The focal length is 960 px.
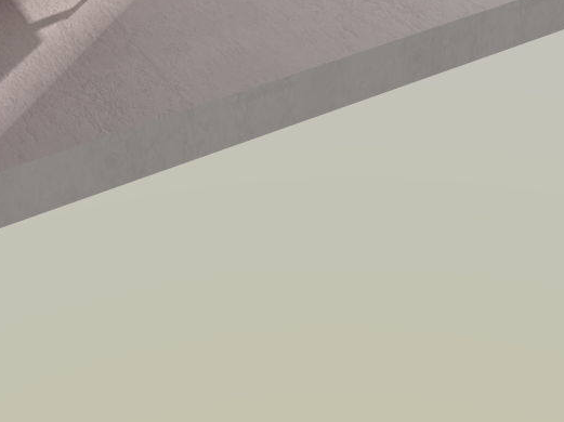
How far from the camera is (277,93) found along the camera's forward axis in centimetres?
275

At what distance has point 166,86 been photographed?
8.94 ft

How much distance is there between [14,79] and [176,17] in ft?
1.82

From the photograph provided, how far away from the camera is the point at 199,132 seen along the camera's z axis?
2696mm

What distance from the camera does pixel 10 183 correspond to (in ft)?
8.17

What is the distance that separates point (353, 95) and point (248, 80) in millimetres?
359

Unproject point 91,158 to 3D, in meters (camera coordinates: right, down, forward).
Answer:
(-0.51, -0.14, 2.57)

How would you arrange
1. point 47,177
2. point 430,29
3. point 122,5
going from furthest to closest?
point 122,5
point 430,29
point 47,177

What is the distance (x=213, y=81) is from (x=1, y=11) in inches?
34.0

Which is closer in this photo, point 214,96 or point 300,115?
point 214,96

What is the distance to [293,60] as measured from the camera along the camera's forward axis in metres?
2.80

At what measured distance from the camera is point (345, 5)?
303cm

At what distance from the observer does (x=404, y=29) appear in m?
2.90

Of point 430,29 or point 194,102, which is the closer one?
point 194,102

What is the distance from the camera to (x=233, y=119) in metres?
2.73

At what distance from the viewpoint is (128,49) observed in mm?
2891

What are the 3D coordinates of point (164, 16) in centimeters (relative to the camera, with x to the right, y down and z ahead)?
(-38, -62, 303)

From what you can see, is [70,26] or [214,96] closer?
[214,96]

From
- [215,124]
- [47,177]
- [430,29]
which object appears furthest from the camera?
[430,29]

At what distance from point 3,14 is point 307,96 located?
3.48 feet

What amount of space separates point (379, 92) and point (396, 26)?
0.68ft

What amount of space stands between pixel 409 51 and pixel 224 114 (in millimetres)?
626

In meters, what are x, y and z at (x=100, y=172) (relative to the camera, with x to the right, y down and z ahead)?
(-0.49, -0.11, 2.61)
